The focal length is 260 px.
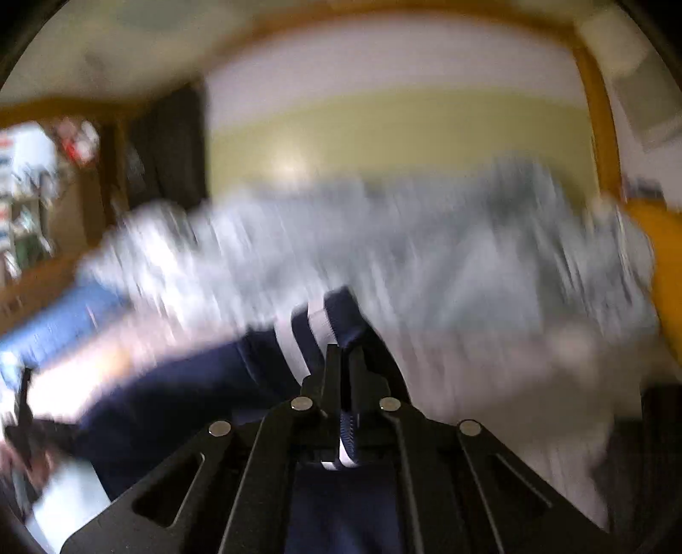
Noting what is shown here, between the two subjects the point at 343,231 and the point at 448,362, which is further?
the point at 343,231

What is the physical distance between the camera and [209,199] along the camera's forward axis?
891mm

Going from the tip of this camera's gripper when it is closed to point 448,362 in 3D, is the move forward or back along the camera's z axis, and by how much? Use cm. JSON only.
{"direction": "forward", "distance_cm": 20.5}

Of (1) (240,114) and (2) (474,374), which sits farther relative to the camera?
(1) (240,114)

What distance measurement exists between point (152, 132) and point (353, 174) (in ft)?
2.885

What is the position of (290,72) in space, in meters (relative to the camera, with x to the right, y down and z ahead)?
(-0.167, -0.718, 0.667)

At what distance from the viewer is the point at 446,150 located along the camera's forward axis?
2.179 feet

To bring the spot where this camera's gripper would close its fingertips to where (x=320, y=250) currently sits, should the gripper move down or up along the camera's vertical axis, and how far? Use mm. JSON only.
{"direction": "up", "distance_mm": 94}

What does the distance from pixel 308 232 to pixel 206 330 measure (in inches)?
11.94

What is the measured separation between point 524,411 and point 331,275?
1.188ft

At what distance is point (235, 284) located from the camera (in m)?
0.509

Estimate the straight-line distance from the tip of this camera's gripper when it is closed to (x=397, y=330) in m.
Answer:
0.297

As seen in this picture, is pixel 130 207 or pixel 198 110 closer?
pixel 198 110

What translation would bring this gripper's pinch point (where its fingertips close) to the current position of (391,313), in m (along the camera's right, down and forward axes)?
(0.082, 0.011, 0.281)

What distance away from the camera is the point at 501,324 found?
1.229 feet

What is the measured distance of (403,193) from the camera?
1.526ft

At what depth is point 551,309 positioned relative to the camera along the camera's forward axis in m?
0.358

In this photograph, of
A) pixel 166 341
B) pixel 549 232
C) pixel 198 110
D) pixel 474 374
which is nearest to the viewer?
pixel 474 374

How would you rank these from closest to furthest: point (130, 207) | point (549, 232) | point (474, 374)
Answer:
point (474, 374), point (549, 232), point (130, 207)

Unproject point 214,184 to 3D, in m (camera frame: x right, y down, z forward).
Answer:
(-0.477, -0.377, 0.867)

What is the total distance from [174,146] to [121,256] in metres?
0.469

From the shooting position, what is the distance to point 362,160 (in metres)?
0.733

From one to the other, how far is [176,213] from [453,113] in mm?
881

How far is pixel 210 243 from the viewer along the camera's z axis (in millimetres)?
565

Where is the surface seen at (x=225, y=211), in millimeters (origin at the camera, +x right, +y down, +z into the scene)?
(-265, -168, 553)

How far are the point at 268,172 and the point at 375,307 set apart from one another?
0.641 m

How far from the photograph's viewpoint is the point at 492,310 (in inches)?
14.87
